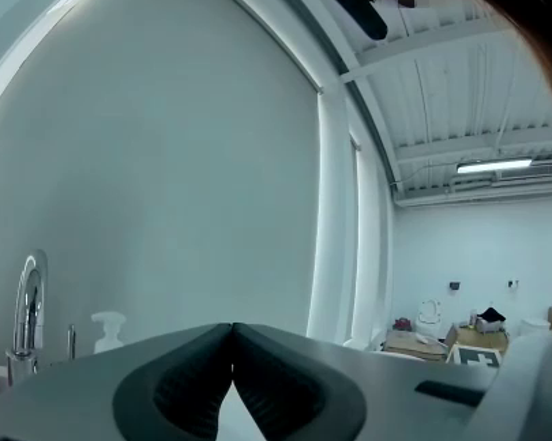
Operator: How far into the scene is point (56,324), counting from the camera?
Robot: Roughly 0.9 ft from the viewpoint.
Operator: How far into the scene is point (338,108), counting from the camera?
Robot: Roughly 5.6 ft from the viewpoint.
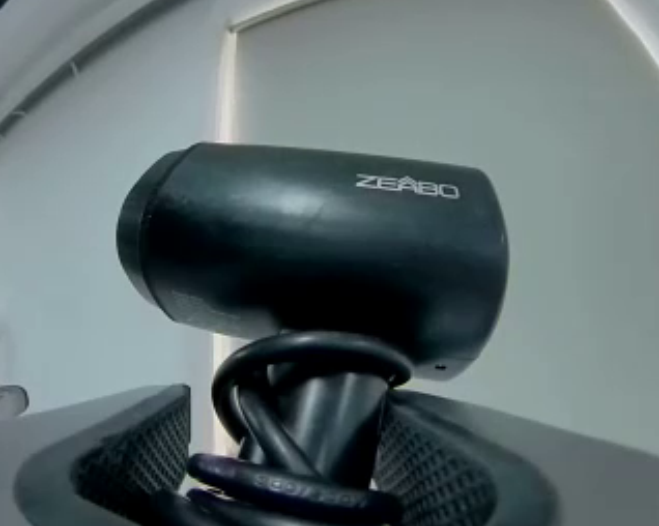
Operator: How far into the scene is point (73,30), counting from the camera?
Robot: Roughly 3.5 ft from the viewpoint.
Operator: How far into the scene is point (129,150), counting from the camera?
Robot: Roughly 3.3 ft from the viewpoint.
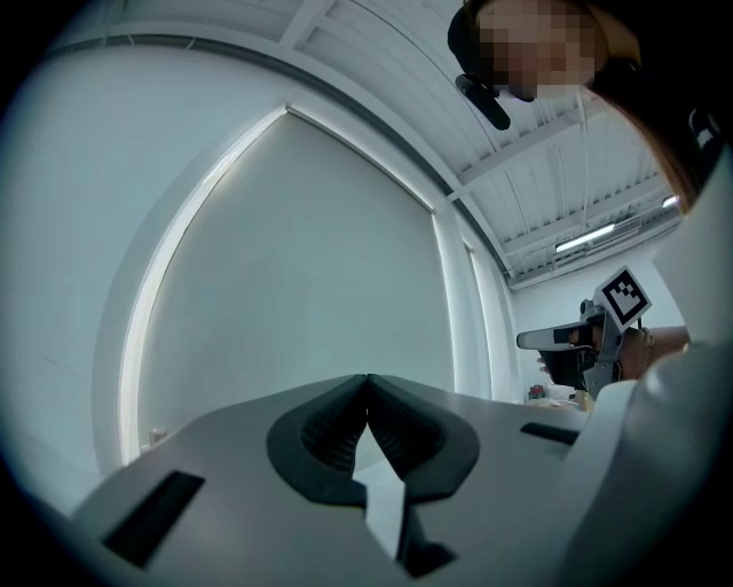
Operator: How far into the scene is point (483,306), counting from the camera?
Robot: Roughly 7.3 ft from the viewpoint.
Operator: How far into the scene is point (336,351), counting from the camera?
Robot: Roughly 2.0 ft from the viewpoint.
